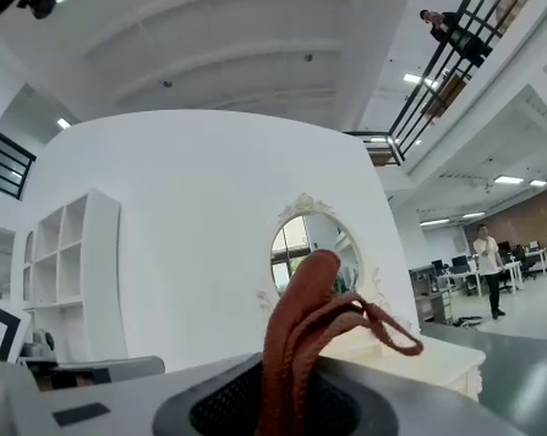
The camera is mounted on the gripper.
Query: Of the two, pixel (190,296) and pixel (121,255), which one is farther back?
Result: Pixel (121,255)
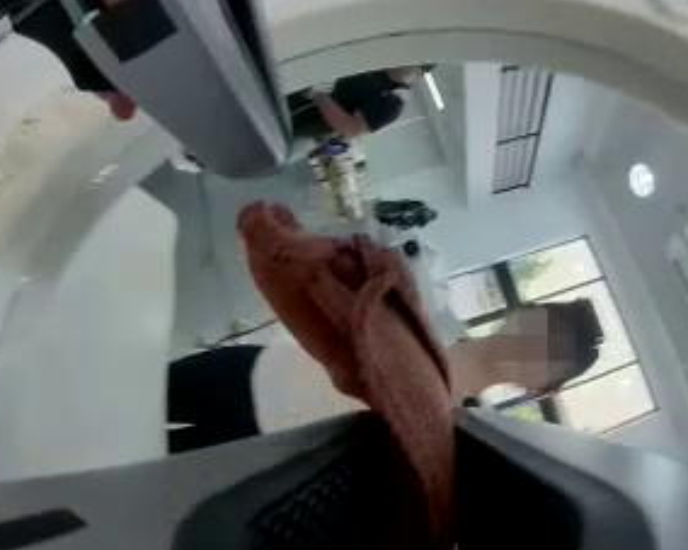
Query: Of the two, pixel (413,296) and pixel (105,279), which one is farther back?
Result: Pixel (105,279)
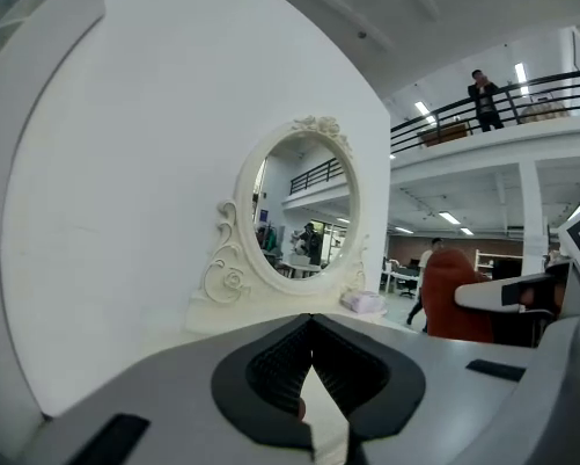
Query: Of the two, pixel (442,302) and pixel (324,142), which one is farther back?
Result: Pixel (324,142)
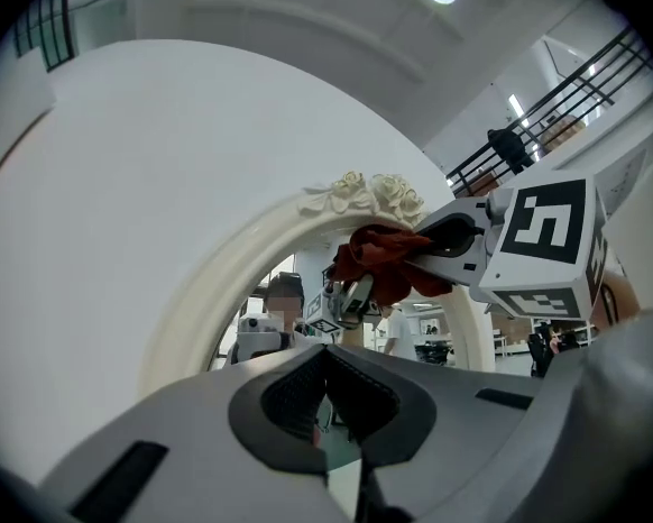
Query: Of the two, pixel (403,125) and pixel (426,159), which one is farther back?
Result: Pixel (403,125)
